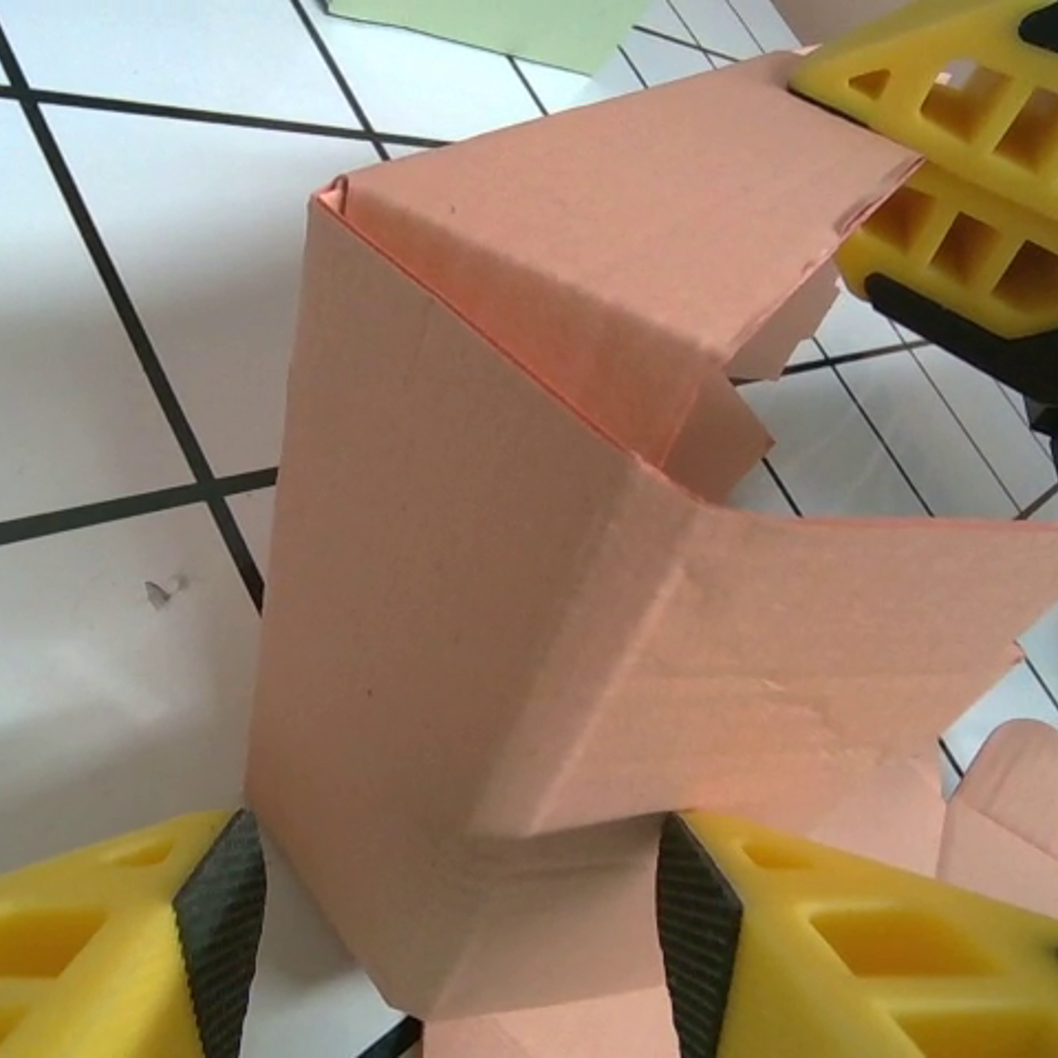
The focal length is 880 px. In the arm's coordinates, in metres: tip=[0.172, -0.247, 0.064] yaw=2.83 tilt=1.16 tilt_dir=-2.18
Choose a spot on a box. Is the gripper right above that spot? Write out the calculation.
Box: pixel (474, 618)
Spot straight below the gripper: (460, 851)
Gap right in the image ≈ -0.015 m
Gap up in the image ≈ 0.012 m
Image right, in the arm's axes = (cos(yaw), sin(yaw)) = (cos(2.83), sin(2.83)) = (-0.952, 0.307)
Image up, in the arm's axes = (-sin(yaw), cos(yaw)) = (-0.307, -0.952)
Move = gap right × image right + gap up × image up = -0.015 × (-0.952, 0.307) + 0.012 × (-0.307, -0.952) = (0.011, -0.016) m
Goal = tip + move = (0.172, -0.247) + (0.011, -0.016) = (0.183, -0.263) m
Distance to move = √(0.011² + (-0.016)²) = 0.019 m
Lined up (within 0.02 m)? 0.019 < 0.02, so yes
